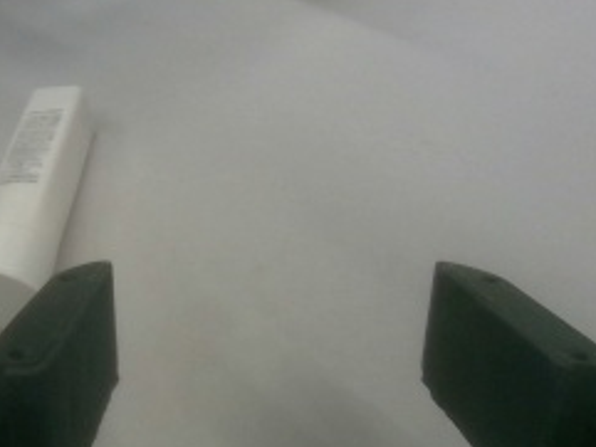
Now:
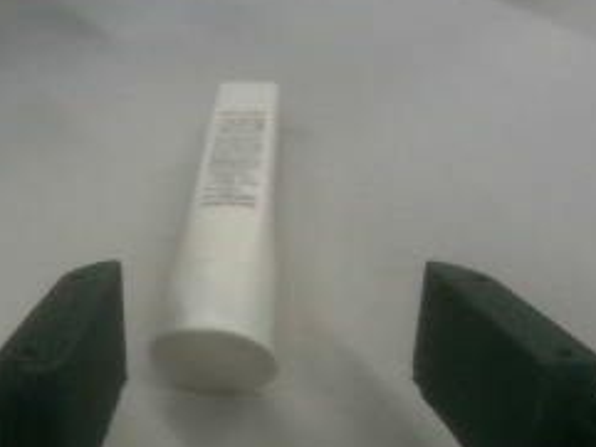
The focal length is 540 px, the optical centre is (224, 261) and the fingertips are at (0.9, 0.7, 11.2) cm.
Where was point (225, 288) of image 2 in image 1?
[1, 242]
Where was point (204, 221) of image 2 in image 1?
out of view
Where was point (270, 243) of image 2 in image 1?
[52, 209]
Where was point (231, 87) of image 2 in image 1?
[42, 92]
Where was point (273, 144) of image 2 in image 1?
[65, 134]
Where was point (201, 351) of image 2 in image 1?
out of view
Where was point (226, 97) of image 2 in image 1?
[36, 100]
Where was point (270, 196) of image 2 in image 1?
[58, 175]
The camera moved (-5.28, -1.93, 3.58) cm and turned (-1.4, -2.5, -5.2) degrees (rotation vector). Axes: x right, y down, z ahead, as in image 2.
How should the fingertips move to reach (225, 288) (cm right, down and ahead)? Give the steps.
In image 1: (1, 242)
Lens distortion: small
With the camera's turn undone = (1, 242) rotated by (1.4, 2.5, 5.2) degrees = (31, 210)
Parallax in x = 31 - 225 = -194 px
Pixels from centre = 31 - 224 = -193 px
Depth = (focal length · move right - pixels from centre · move ahead) / parallax = (540 · (-5.28) - (-193) · 3.58) / (-194) = (-2851.2 - (-690.94)) / (-194) = -2160.26 / (-194) = 11.1 cm
Right of the camera = (x - centre x) · depth / focal length = (225 - 224) · 11.1 / 540 = 0.0 cm
Down from the camera = (y - centre y) · depth / focal length = (288 - 261) · 11.1 / 540 = 0.6 cm
Offset = (right, down, depth) - fingertips = (0.0, 0.6, 11.1) - (0.9, 0.7, 11.2) = (-0.9, -0.1, -0.1) cm
If I closed now, would that point be between the fingertips? yes
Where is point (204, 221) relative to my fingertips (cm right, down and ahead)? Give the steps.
In image 1: out of view, so can't triangulate
Depth ≈ 12.3 cm
Right of the camera = (x - centre x) · depth / focal length = (204 - 224) · 12.3 / 540 = -0.5 cm
Down from the camera = (y - centre y) · depth / focal length = (221 - 261) · 12.3 / 540 = -0.9 cm
Offset = (right, down, depth) - fingertips = (-0.5, -0.9, 12.3) - (0.9, 0.7, 11.2) = (-1.4, -1.6, 1.1) cm
If I closed now, would that point be between the fingertips? no
